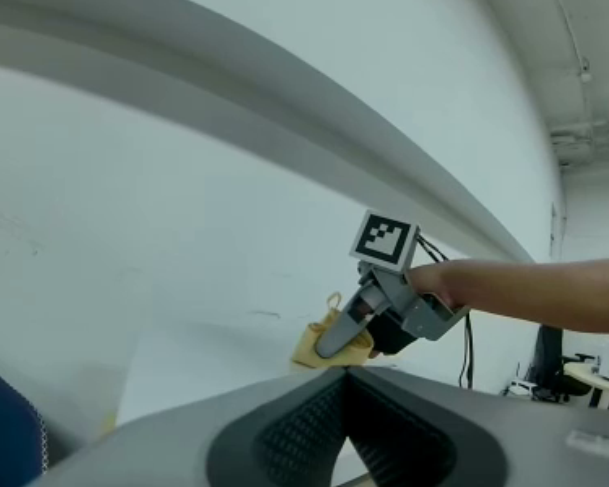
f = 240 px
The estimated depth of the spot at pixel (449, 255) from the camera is 0.964 m.
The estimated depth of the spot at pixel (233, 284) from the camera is 0.536 m.
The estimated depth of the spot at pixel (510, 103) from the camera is 0.977 m.
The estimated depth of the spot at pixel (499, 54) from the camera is 0.927 m.
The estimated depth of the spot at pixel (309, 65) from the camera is 0.419 m.
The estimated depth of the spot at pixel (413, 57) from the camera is 0.554 m.
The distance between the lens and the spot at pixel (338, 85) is 0.452 m.
